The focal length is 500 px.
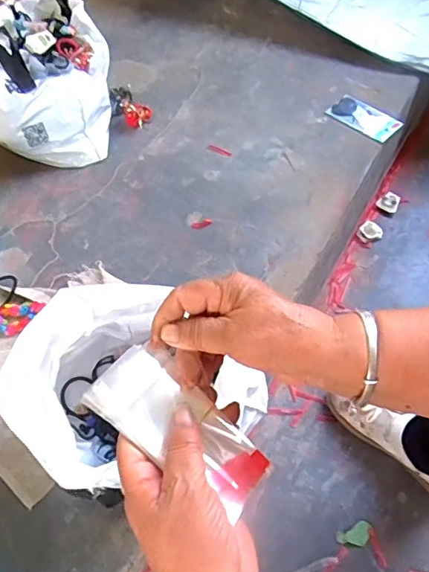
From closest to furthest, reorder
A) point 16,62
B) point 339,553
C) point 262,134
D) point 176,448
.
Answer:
point 176,448
point 339,553
point 16,62
point 262,134

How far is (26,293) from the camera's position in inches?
30.22

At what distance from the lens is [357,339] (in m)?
0.320

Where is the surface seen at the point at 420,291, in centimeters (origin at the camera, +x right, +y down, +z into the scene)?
(40.1, 1.0, 96.7)

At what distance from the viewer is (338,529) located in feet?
2.487

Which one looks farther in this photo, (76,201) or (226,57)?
(226,57)

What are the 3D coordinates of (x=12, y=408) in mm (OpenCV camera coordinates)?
(-214, 128, 547)

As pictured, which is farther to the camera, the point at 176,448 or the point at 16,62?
the point at 16,62

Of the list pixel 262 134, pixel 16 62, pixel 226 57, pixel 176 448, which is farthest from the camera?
pixel 226 57

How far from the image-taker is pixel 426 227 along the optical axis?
1049 millimetres

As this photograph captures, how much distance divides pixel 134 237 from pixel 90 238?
0.074 m

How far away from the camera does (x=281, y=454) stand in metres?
0.816

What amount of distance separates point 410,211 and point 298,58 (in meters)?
0.427

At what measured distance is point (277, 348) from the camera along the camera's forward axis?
1.051 ft

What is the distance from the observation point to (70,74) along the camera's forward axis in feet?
2.979

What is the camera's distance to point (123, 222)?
0.852m

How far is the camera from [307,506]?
0.775 meters

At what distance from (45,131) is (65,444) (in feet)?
1.863

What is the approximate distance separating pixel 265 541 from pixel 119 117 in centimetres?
78.4

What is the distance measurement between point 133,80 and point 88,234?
0.423 m

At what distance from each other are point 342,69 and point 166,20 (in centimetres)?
49.1

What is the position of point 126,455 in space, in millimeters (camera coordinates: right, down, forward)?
(-57, 107, 332)

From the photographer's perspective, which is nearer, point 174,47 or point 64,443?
point 64,443
